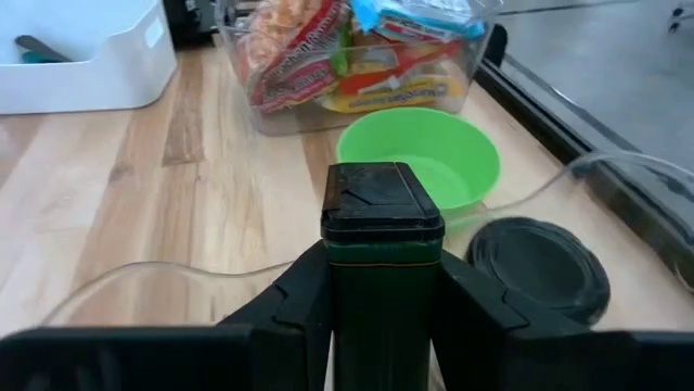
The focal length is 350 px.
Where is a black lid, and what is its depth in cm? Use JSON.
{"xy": [380, 207], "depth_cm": 8.9}
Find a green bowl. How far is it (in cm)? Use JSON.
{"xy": [418, 136], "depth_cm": 30.4}
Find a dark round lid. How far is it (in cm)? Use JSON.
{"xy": [524, 250], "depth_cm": 12.1}
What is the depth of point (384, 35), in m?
0.294
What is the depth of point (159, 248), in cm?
25.7
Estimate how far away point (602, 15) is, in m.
3.038
